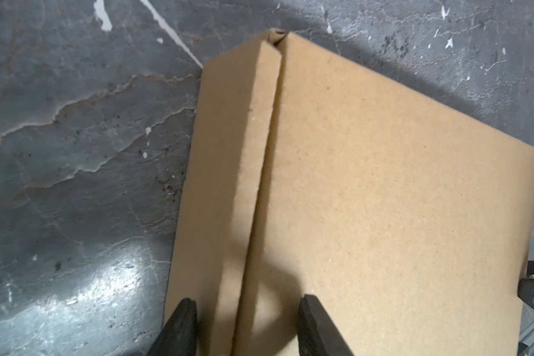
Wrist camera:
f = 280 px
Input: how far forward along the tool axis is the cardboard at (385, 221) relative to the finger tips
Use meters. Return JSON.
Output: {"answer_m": 0.031}
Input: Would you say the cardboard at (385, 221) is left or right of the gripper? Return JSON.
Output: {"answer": "right"}
